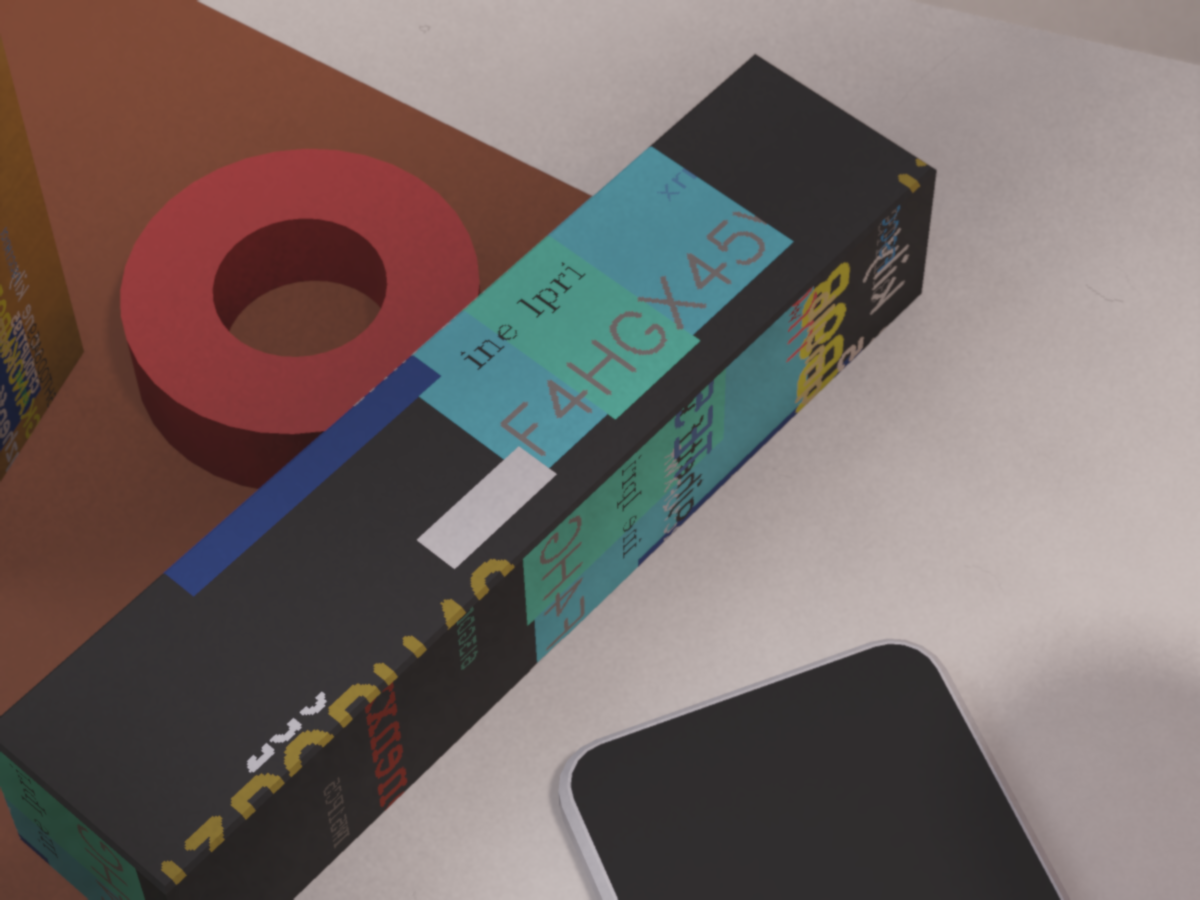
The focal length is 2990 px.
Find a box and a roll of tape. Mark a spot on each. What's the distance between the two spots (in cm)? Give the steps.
Box: at (470, 507), depth ≈ 49.6 cm
Roll of tape: at (260, 252), depth ≈ 56.0 cm
Gap across the image ≈ 6.3 cm
Depth gap = 56.0 − 49.6 = 6.4 cm
Straight-line distance = √(gap across the image² + depth gap²) = √(6.3² + 6.4²) = 9.0 cm
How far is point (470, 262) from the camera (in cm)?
54.9
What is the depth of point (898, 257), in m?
0.546
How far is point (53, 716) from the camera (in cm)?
47.5
